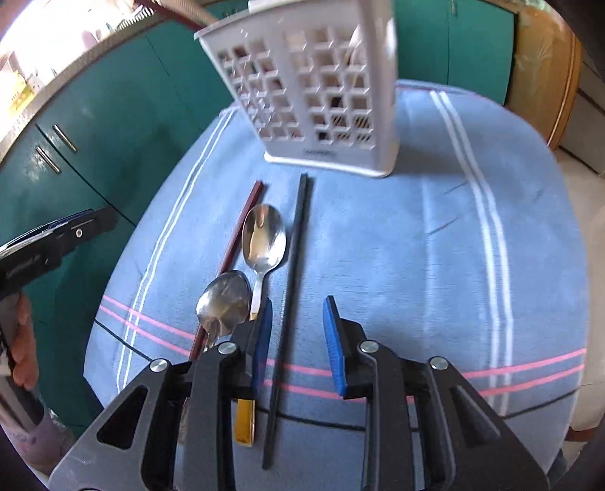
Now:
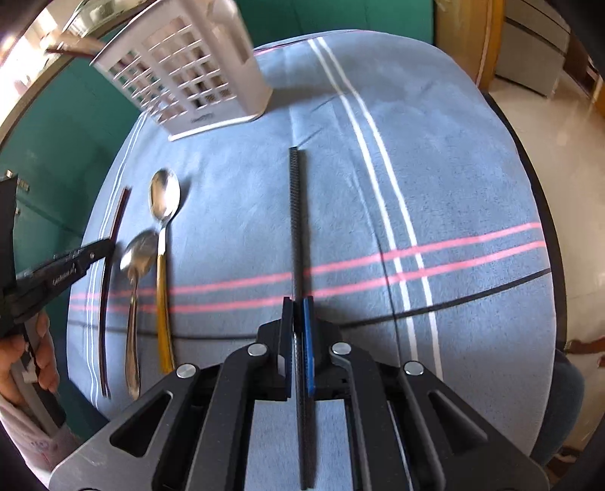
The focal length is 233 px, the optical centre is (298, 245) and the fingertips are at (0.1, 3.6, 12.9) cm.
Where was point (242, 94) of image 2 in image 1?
[379, 145]
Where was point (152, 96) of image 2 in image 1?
[265, 105]
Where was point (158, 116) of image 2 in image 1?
[259, 127]
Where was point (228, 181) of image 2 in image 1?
[349, 249]
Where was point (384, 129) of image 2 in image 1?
[509, 238]
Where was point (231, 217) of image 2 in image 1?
[353, 300]
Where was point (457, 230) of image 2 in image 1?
[538, 354]
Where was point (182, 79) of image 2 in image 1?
[317, 101]
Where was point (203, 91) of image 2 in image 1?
[337, 125]
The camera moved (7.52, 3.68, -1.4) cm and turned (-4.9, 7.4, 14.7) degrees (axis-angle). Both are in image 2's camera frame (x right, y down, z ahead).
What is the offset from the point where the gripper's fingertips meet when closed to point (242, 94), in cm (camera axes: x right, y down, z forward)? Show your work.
Match in image 1: (379, 145)
Lens distortion: too large to triangulate
Depth ≈ 18.3 cm
Right of the camera ≈ -5.4 cm
Down from the camera ≈ -14.3 cm
Offset = (right, down, depth) - fingertips = (-5.4, -14.3, 18.3) - (0.1, 3.6, 12.9) = (-5.5, -17.9, 5.4) cm
Between the fingers? no
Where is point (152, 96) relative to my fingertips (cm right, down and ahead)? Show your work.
Match in image 1: (265, 105)
Lens distortion: too large to triangulate
Depth ≈ 17.6 cm
Right of the camera ≈ -15.9 cm
Down from the camera ≈ -16.1 cm
Offset = (right, down, depth) - fingertips = (-15.9, -16.1, 17.6) - (0.1, 3.6, 12.9) = (-16.0, -19.7, 4.7) cm
Between the fingers? no
